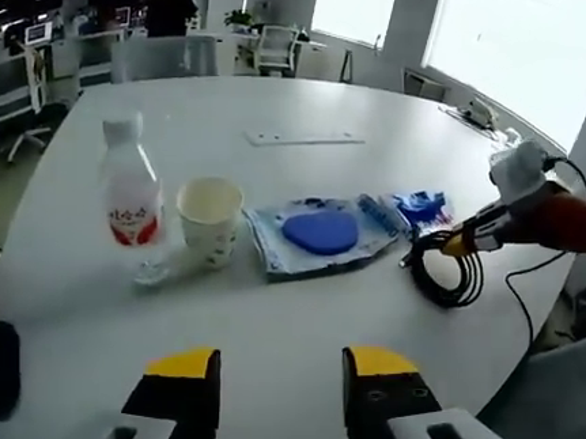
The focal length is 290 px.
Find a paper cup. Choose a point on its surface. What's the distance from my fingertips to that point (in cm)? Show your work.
Where the fingertips would meet: at (276, 335), depth ≈ 12.4 cm
Paper cup: at (208, 200), depth ≈ 30.7 cm
Ahead = object depth − fingertip depth = 30.7 − 12.4 = 18.3 cm
Right of the fingertips ≈ -7.8 cm
Down from the fingertips ≈ -7.7 cm
Total distance = √(ahead² + right² + down²) = √(18.3² + (-7.8)² + (-7.7)²) = 21.3 cm
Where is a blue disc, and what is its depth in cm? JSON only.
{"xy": [322, 233], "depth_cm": 37.3}
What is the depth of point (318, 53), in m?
3.15
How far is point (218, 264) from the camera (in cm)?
30.5
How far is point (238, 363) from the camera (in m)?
0.23
